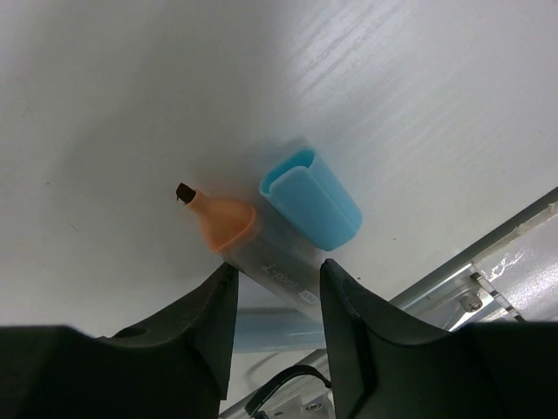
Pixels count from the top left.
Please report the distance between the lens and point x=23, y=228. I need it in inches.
~4.5 in
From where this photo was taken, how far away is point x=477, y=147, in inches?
~5.3 in
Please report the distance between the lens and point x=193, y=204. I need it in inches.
~4.7 in
